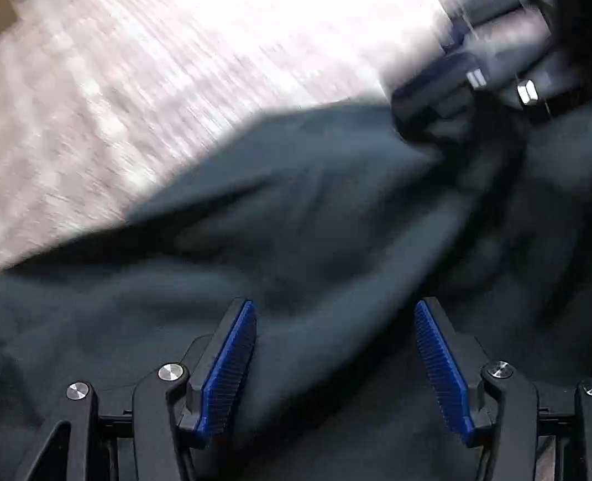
**Question:** Give me the direct distance from the spot at pixel (148, 20) to the spot at pixel (157, 82).
[a] 7 cm [b] 4 cm
**Answer:** [a]

**Question:** How much distance separates the camera from the spot at pixel (157, 82)?
[a] 12 cm [b] 19 cm
**Answer:** [b]

**Question:** I'd like the distance from the camera to the spot at pixel (100, 399).
[a] 12 cm [b] 7 cm
**Answer:** [b]

